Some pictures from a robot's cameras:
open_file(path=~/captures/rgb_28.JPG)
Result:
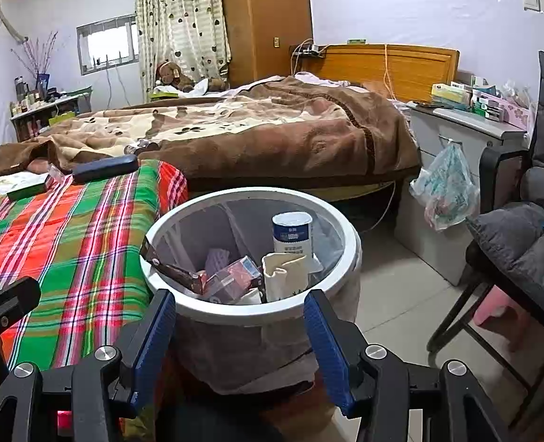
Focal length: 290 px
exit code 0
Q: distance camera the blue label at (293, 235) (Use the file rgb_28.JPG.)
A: 31.7 cm
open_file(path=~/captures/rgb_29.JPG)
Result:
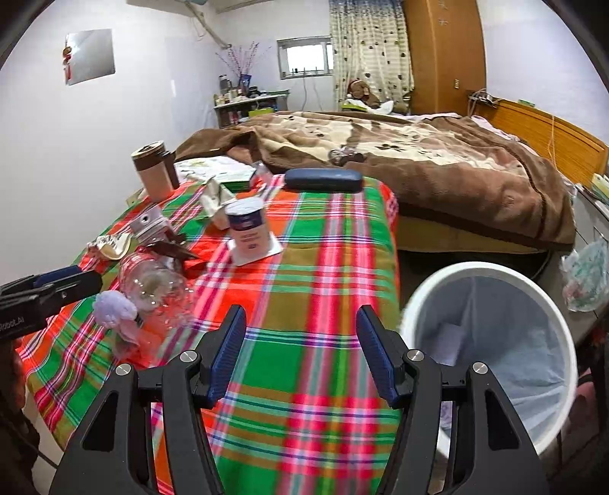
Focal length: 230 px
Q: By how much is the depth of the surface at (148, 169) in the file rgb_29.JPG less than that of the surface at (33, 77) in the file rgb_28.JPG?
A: 141.5 cm
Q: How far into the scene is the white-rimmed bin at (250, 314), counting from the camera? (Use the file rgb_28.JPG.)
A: 21.9 cm
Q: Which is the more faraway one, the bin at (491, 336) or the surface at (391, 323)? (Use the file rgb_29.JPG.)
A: the bin at (491, 336)
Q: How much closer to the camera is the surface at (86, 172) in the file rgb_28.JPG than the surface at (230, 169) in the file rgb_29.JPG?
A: 27.5 cm
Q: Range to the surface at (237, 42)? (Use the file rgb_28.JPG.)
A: 221.8 cm
